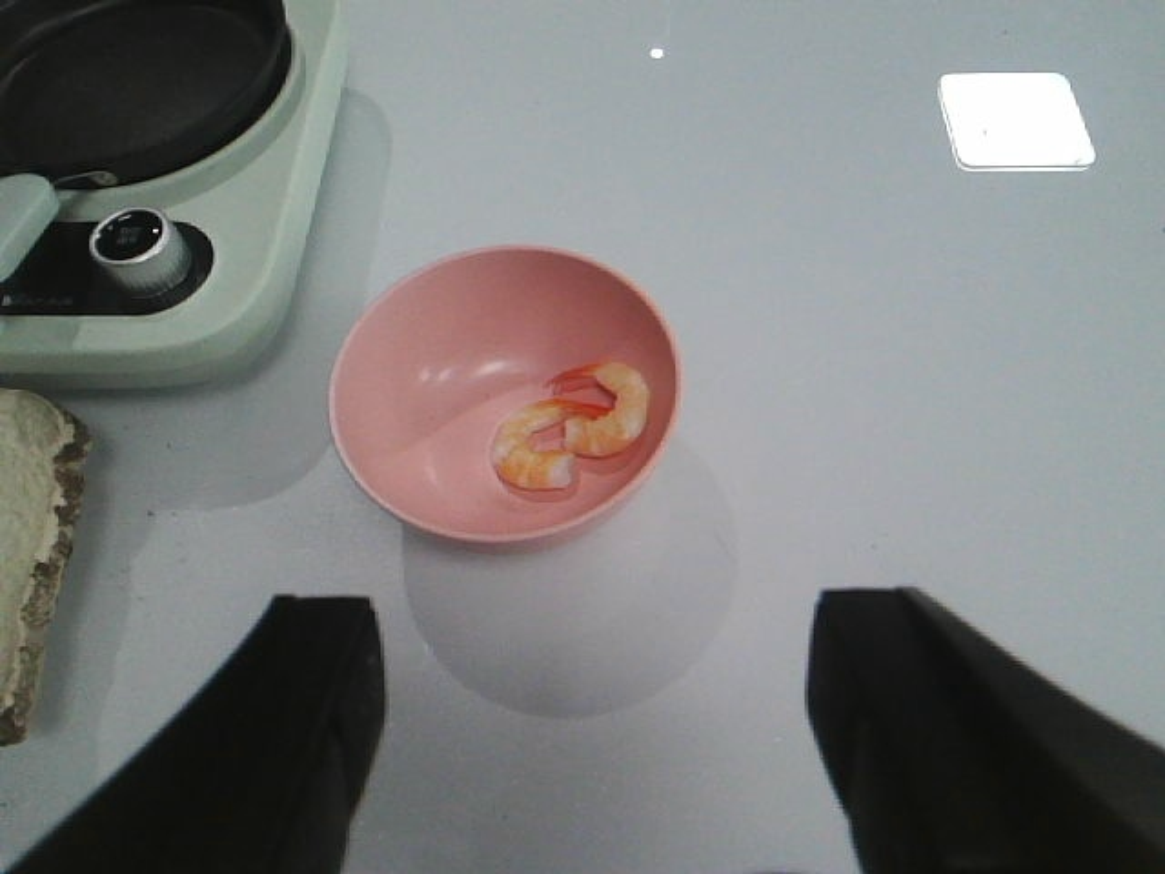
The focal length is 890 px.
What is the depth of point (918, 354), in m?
0.408
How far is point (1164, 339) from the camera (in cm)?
40.8
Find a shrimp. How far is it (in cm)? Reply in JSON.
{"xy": [596, 436], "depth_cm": 36.6}
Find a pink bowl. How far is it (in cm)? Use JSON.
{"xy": [463, 345], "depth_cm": 38.7}
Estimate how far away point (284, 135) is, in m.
0.414
